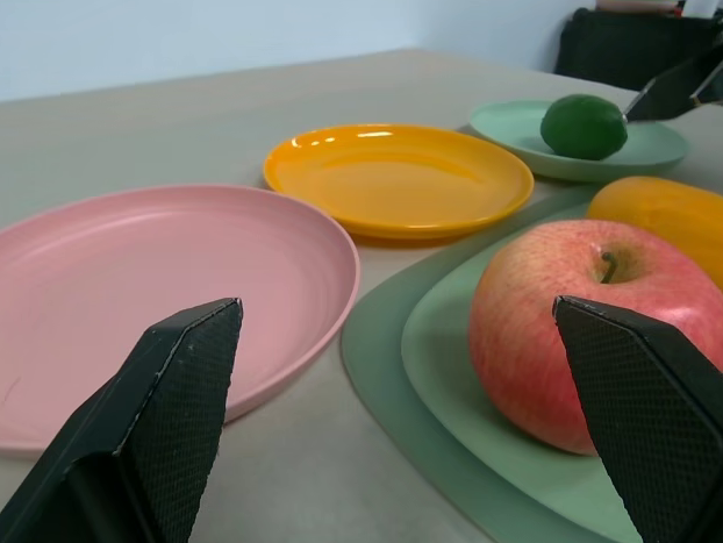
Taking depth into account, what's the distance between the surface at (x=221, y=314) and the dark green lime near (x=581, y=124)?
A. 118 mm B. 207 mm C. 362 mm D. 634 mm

C

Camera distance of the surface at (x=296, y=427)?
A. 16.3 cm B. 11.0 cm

A

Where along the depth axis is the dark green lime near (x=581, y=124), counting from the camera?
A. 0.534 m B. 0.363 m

B

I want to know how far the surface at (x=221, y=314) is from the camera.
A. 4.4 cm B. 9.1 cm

B

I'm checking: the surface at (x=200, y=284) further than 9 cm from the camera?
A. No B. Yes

B

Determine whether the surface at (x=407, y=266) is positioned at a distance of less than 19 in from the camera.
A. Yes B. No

A

